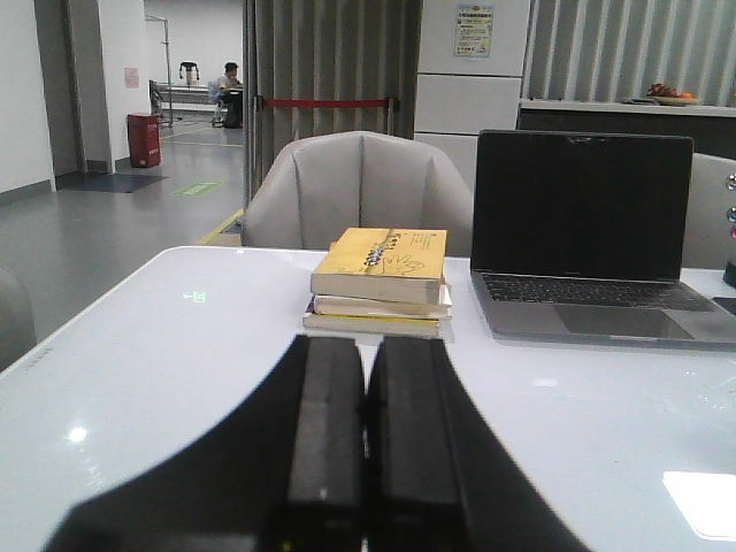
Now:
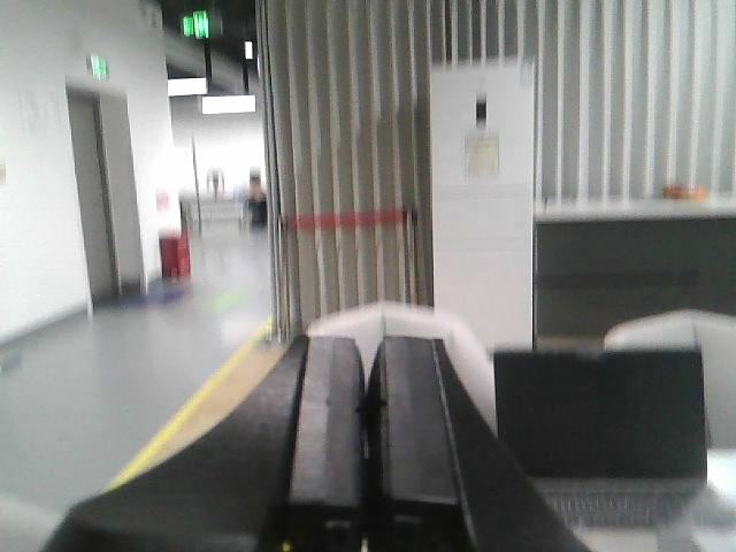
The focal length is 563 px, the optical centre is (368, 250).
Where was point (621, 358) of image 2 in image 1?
[611, 146]
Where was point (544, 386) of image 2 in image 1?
[527, 173]
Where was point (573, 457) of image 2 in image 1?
[548, 247]
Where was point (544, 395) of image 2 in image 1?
[526, 182]
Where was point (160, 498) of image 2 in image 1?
on the gripper
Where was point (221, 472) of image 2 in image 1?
on the gripper
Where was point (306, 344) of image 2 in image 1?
on the gripper
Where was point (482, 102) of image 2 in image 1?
out of view
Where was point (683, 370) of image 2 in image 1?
[673, 162]
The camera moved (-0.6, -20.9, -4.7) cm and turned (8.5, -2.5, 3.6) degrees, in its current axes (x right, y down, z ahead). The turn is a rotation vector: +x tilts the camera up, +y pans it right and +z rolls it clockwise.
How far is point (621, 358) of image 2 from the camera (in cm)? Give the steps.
Match in image 1: (611, 146)
Lens distortion: small
Without the rotation = (611, 146) rotated by (-8.5, 2.5, -3.6) degrees = (631, 214)
Disparity in y = 214 - 358 = -144 px
Pixels from centre = 214 - 250 = -36 px
Depth = (focal length × move down - pixels from centre × move ahead) / disparity = (563 × (-20.9) - (-36) × (-4.7)) / (-144) = (-11766.7 - 169.2) / (-144) = -11935.9 / (-144) = 82.9 cm
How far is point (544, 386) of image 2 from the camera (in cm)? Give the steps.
Match in image 1: (527, 173)
Lens distortion: small
Without the rotation = (527, 173) rotated by (-8.5, 2.5, -3.6) degrees = (549, 246)
Disparity in y = 246 - 386 = -140 px
Pixels from centre = 246 - 250 = -4 px
Depth = (focal length × move down - pixels from centre × move ahead) / disparity = (563 × (-20.9) - (-4) × (-4.7)) / (-140) = (-11766.7 - 18.8) / (-140) = -11785.5 / (-140) = 84.2 cm
